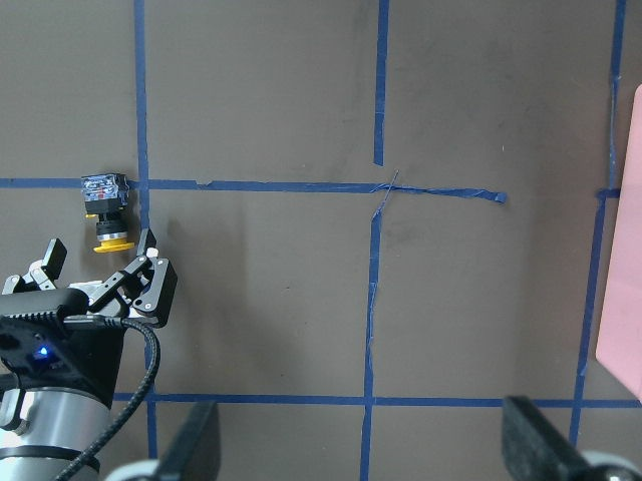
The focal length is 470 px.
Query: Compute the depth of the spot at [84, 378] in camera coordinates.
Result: Approximately 12.8 inches.
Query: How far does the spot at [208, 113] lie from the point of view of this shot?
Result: Approximately 18.6 inches.
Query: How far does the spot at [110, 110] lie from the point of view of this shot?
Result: Approximately 18.5 inches.
